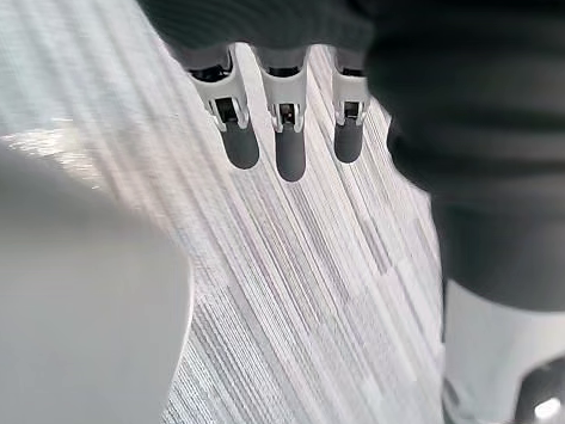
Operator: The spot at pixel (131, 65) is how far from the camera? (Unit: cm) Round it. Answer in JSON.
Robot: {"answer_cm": 50}
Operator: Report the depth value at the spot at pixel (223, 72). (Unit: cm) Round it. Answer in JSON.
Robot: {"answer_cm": 12}
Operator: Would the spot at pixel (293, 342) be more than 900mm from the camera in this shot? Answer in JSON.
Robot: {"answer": false}
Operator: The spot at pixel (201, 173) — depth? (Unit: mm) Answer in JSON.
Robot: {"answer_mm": 546}
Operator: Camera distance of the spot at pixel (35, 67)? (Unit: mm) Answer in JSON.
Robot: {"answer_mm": 448}
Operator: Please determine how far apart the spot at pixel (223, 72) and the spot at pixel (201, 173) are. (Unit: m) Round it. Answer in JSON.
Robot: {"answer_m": 0.44}
